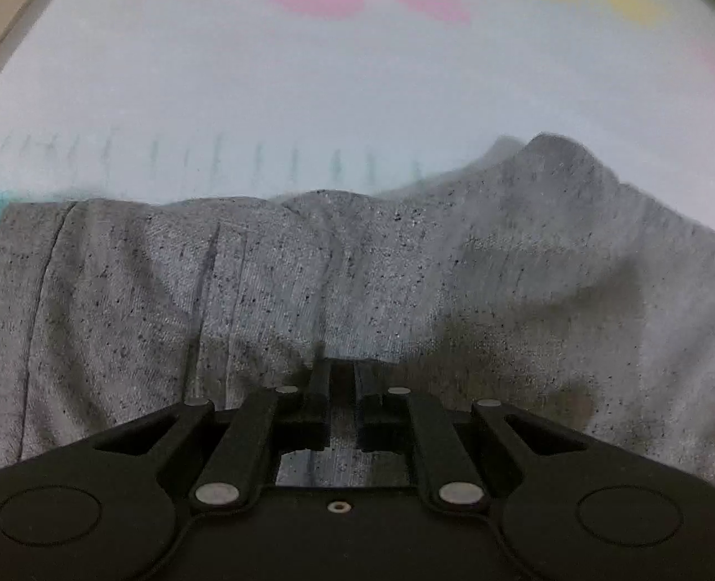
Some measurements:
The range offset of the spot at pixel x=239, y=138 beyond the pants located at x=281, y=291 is 0.04 m.
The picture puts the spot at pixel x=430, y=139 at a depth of 0.20 m.
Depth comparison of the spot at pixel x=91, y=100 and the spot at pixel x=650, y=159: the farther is the spot at pixel x=650, y=159.
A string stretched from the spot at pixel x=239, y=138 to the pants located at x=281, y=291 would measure 0.09 m.
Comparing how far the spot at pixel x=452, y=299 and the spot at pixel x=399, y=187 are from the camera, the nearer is the spot at pixel x=452, y=299.
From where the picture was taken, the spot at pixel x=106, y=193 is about 0.17 m away.
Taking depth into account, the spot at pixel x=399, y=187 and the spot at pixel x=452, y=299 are 0.07 m apart.
